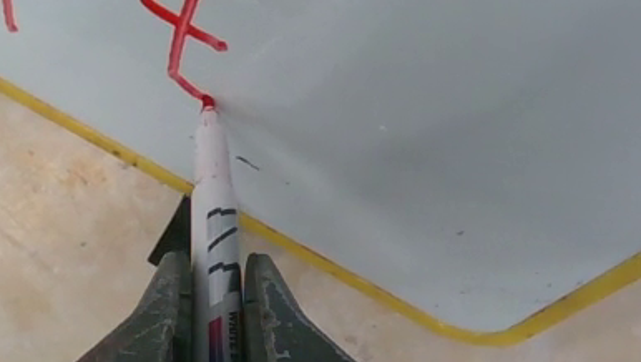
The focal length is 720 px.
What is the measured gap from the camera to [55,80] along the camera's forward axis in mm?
202

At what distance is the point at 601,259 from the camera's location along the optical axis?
0.179 metres

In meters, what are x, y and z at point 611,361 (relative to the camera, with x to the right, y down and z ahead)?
(0.099, 0.062, 0.258)

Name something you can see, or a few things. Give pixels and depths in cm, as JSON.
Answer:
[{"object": "glossy whiteboard", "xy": [472, 100], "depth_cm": 15.8}, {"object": "slim white marker", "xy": [211, 175], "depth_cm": 15.7}]

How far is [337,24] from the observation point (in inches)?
6.11

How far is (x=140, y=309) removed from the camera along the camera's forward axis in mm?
105

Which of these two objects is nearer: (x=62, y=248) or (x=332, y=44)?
(x=332, y=44)

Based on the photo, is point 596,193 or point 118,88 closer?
point 596,193

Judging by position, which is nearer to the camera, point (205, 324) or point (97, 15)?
point (205, 324)

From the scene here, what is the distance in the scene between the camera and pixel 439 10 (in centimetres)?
14.4

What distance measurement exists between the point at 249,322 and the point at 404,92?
7.8 centimetres

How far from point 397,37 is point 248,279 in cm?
6.3

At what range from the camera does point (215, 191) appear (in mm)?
152

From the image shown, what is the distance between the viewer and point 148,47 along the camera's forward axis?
0.588 ft

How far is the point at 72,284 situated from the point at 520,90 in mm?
162

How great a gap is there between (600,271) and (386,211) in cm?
5.4

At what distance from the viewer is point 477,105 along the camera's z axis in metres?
0.159

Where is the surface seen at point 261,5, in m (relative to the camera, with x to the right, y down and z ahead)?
(-0.013, -0.039, 0.158)
